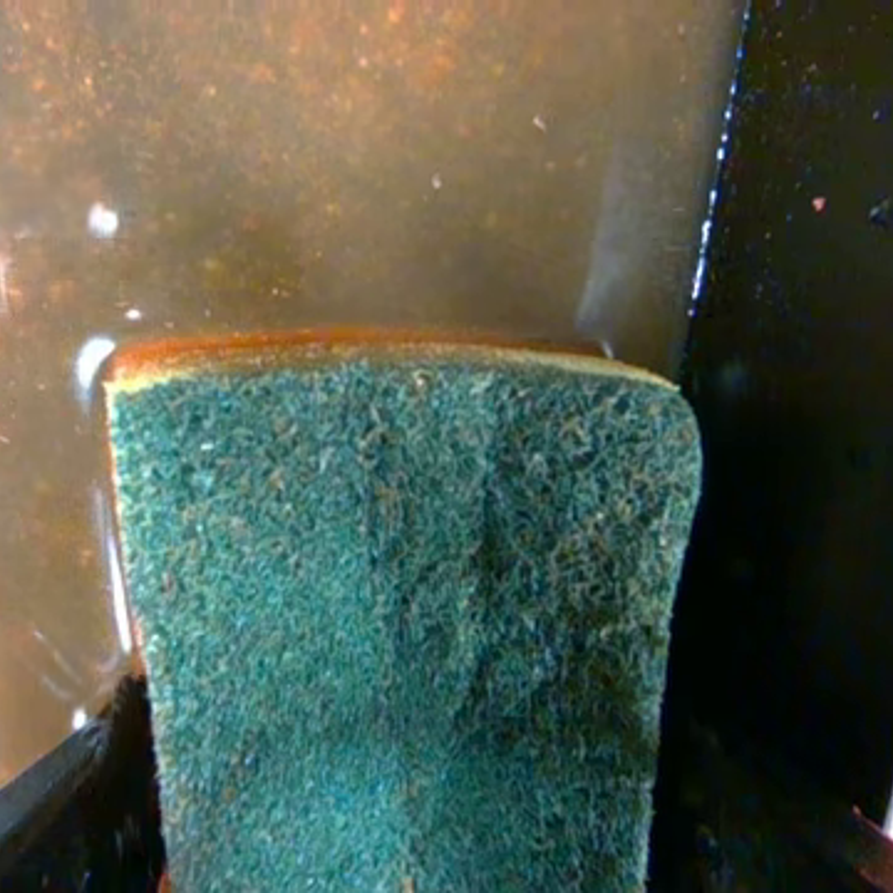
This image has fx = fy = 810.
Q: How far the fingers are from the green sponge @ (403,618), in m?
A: 0.026
